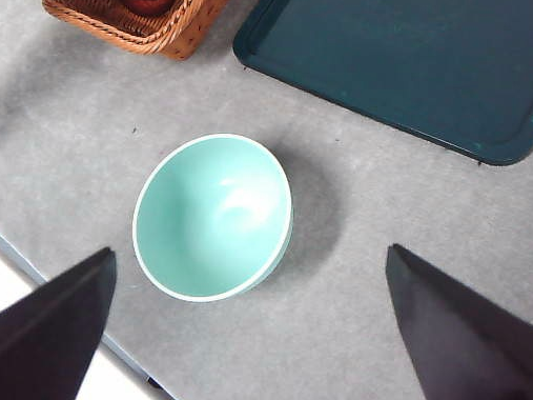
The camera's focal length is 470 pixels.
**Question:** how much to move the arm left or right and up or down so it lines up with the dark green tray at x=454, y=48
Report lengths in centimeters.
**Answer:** 15.8 cm right; 0.9 cm up.

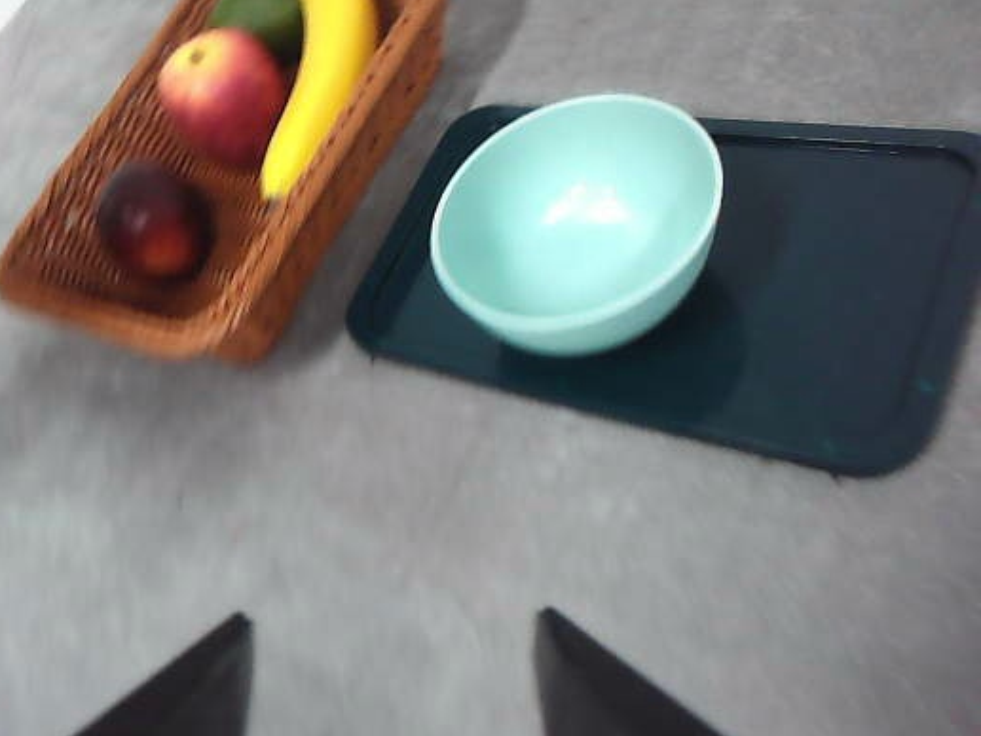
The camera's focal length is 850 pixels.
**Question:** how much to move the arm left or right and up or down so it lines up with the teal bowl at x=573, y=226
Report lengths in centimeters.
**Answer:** 8.8 cm right; 1.7 cm up.

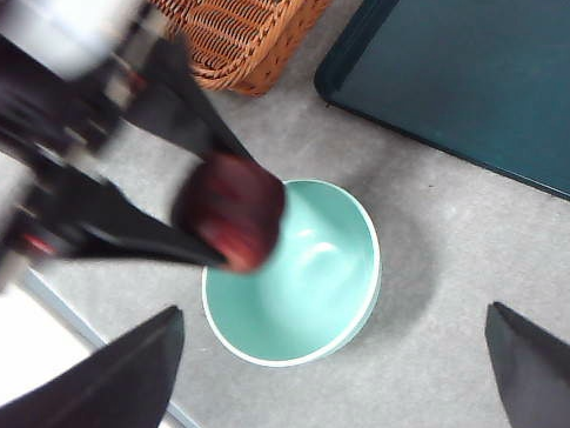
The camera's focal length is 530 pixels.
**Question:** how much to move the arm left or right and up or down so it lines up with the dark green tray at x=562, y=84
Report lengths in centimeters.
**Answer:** 15.8 cm right; 0.9 cm up.

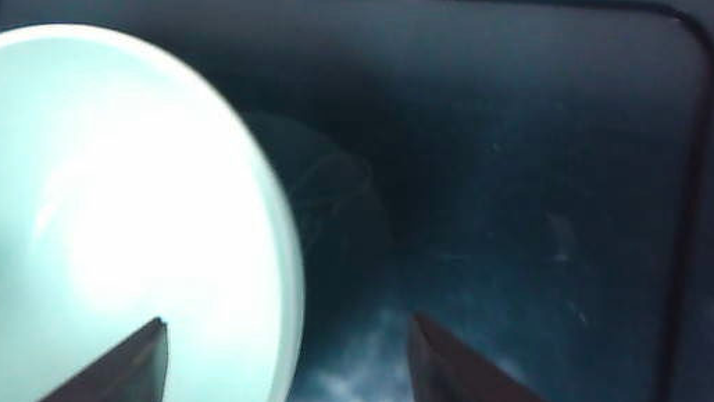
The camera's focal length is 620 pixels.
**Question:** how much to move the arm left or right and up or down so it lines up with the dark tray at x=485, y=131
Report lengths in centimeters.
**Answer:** 5.1 cm right; 2.7 cm up.

